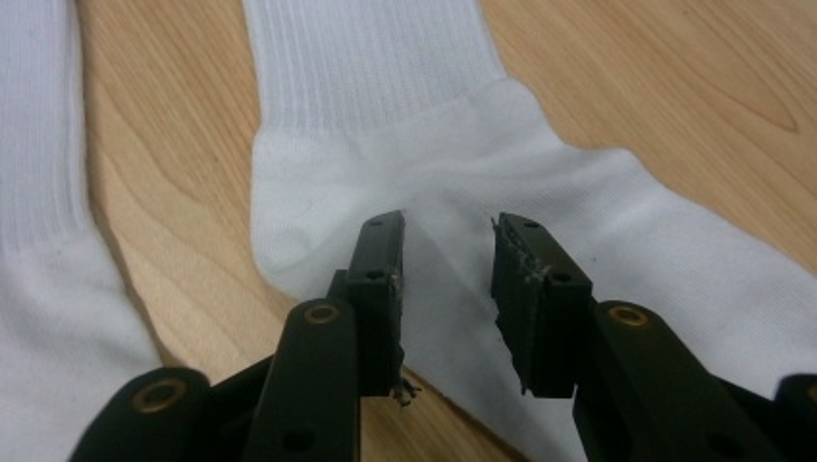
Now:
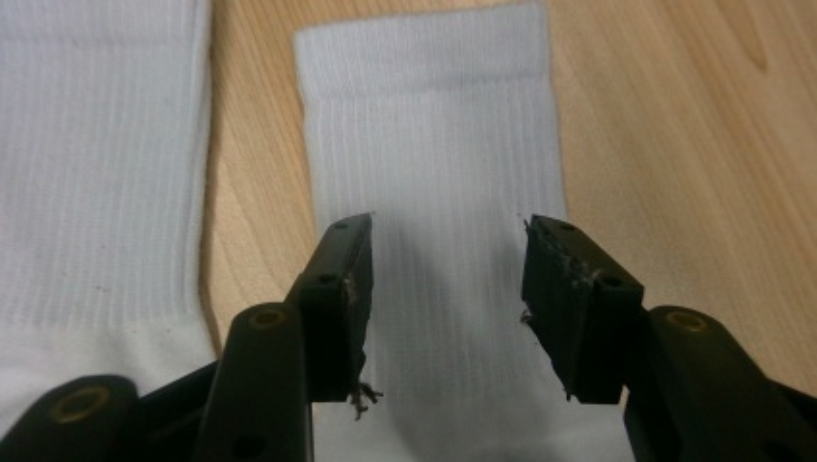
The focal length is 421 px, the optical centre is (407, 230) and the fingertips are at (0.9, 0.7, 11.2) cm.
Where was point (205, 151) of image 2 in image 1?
[79, 71]
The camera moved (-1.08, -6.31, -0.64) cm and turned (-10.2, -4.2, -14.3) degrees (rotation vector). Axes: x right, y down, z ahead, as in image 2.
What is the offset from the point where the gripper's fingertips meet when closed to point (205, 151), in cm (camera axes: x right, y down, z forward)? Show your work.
Same point in image 1: (79, 71)
Lens distortion: small
Without the rotation = (79, 71) rotated by (10.2, 4.2, 14.3) degrees = (155, -90)
Disparity in y = -90 − 151 = -241 px
Pixels from centre = -90 − 230 = -320 px
Depth = (focal length × move down − pixels from centre × move ahead) / disparity = (421 × (-6.31) − (-320) × (-0.64)) / (-241) = (-2656.51 − 204.8) / (-241) = -2861.31 / (-241) = 11.9 cm
Right of the camera = (x − centre x) × depth / focal length = (205 − 407) × 11.9 / 421 = -5.7 cm
Down from the camera = (y − centre y) × depth / focal length = (151 − 230) × 11.9 / 421 = -2.2 cm
Offset = (right, down, depth) − fingertips = (-5.7, -2.2, 11.9) − (0.9, 0.7, 11.2) = (-6.6, -2.9, 0.7) cm
Would closing now pinch that exact spot? no
